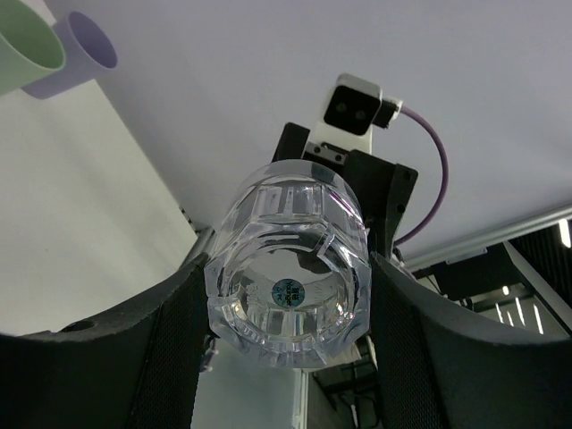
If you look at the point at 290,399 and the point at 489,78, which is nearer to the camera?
the point at 489,78

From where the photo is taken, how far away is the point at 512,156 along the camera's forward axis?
0.756m

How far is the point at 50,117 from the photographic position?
0.538m

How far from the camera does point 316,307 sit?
0.452 feet

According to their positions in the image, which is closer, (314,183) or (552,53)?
(314,183)

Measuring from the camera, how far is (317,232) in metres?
0.132

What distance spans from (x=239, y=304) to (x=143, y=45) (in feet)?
2.419

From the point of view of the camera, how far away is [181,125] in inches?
30.42

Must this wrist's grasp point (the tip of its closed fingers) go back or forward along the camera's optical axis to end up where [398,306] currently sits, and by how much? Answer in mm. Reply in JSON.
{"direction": "back", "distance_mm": 50}

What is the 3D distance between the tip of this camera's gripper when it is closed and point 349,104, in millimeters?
195

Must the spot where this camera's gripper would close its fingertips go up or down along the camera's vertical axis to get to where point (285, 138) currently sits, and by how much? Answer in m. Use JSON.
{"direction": "up", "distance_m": 0.081}

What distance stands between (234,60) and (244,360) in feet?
2.148

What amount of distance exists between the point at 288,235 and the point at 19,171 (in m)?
0.488

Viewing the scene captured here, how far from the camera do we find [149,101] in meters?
0.752

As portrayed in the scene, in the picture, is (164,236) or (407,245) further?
(407,245)

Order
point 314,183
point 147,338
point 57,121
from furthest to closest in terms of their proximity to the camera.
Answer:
point 57,121
point 314,183
point 147,338

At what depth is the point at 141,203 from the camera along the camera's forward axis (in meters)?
0.669

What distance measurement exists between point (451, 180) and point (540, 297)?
4.630 meters

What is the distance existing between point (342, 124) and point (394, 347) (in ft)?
0.789

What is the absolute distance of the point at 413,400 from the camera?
0.289 feet

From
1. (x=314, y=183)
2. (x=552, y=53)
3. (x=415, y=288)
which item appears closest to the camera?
(x=415, y=288)

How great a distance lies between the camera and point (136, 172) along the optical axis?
2.255ft

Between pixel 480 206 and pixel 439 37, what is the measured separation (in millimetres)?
389

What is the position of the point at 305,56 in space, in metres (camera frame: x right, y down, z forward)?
(0.028, -0.317, 0.693)

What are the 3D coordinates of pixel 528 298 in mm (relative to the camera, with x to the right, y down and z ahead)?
(3077, 1072, 4491)

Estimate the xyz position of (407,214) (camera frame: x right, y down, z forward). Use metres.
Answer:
(0.276, -0.003, 0.834)

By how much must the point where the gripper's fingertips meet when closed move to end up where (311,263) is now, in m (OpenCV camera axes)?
(0.009, -0.001, -0.017)
